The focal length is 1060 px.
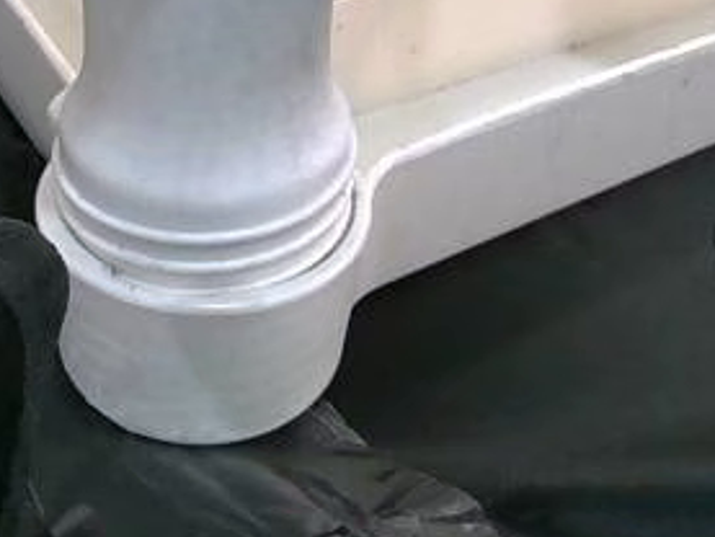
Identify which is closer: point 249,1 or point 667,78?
point 249,1

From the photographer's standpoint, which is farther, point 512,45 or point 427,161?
point 512,45

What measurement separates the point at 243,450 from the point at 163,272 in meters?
0.038

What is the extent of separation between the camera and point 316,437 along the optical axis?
0.180m

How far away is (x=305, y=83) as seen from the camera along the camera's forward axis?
14.6cm

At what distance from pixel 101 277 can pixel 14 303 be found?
66 millimetres

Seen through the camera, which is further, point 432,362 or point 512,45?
point 512,45

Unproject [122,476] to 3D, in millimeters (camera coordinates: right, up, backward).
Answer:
(-37, -32, -169)

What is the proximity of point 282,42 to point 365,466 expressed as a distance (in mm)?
74

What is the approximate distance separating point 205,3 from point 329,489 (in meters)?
0.081

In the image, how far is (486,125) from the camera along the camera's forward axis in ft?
0.620

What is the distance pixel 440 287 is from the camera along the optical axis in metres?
0.215

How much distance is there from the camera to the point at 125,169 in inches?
5.74

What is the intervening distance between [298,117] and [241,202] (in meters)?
0.014

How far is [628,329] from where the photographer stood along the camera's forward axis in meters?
0.214

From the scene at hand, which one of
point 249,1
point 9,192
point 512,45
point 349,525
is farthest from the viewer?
point 512,45

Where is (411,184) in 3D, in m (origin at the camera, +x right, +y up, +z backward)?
(0.009, 0.015, -0.186)

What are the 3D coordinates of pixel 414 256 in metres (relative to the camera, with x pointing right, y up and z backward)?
(0.011, 0.003, -0.204)

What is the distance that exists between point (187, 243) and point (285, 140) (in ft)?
0.066

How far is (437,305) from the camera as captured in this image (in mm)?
211

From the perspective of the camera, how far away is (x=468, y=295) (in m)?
0.215

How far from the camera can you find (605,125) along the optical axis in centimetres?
21.7

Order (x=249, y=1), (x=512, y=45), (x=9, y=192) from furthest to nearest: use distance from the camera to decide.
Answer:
(x=512, y=45) > (x=9, y=192) > (x=249, y=1)
